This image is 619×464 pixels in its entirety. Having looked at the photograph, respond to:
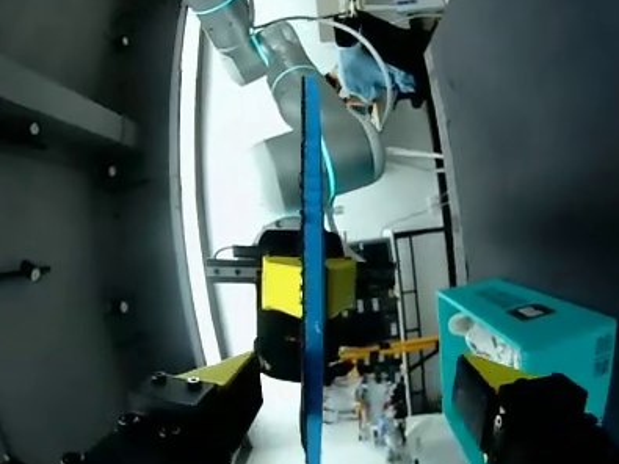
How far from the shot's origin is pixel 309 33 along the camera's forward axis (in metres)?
3.126

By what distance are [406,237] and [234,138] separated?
78.35 inches

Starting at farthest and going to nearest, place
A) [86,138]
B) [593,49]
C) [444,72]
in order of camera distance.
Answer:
[86,138]
[444,72]
[593,49]

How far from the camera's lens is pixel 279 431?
130.75 inches

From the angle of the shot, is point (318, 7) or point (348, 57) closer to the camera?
point (348, 57)

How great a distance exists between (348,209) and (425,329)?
140.8cm

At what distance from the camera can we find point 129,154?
3.020m

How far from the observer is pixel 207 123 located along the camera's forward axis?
3.303 meters

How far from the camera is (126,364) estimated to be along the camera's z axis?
271.8cm

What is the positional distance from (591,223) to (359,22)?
194.6 centimetres

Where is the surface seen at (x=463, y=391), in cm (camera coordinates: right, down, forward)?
(4.8, 5.2, 9.0)

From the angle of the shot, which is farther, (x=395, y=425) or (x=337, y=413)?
(x=337, y=413)

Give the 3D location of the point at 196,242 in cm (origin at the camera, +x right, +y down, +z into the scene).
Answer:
(-108.6, 9.7, 305.4)

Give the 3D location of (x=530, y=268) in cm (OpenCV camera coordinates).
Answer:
(36.4, 6.3, 46.1)

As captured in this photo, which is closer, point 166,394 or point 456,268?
point 166,394

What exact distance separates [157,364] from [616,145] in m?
3.782

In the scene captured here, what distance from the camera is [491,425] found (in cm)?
6.8

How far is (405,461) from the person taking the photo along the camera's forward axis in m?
2.612

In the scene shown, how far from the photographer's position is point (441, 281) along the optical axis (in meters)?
3.011

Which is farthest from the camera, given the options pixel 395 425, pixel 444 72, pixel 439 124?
pixel 395 425

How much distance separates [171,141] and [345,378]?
2916mm

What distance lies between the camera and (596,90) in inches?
9.44

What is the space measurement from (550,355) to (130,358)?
347.8 centimetres
